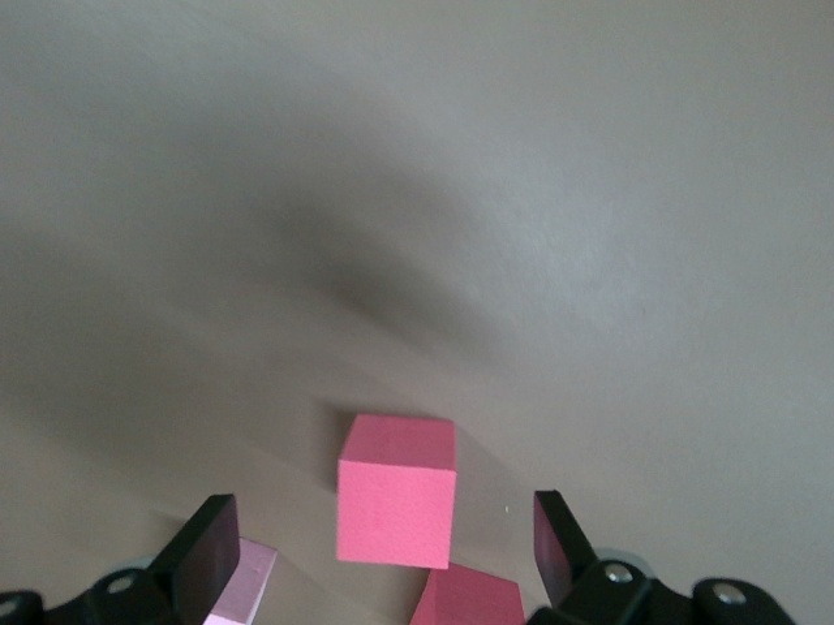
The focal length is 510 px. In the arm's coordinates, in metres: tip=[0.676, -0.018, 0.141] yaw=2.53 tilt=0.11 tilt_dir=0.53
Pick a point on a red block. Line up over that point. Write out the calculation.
Red block: pixel (398, 491)
Going straight down, the gripper lands at: (410, 363)
Offset right in the image ≈ -0.005 m
Offset up in the image ≈ -0.051 m
Image right, in the arm's axes = (cos(yaw), sin(yaw)) = (cos(2.53), sin(2.53)) = (-0.819, 0.574)
Image up, in the arm's axes = (-sin(yaw), cos(yaw)) = (-0.574, -0.819)
Move = offset right · image right + offset up · image up = -0.005 · (-0.819, 0.574) + (-0.051) · (-0.574, -0.819) = (0.033, 0.039) m
New position = tip + move = (0.676, -0.018) + (0.033, 0.039) = (0.709, 0.021) m
Length of the move = √(0.033² + 0.039²) = 0.051 m
Lined up before moving (within 0.02 m)? 0.051 ≥ 0.02, so no
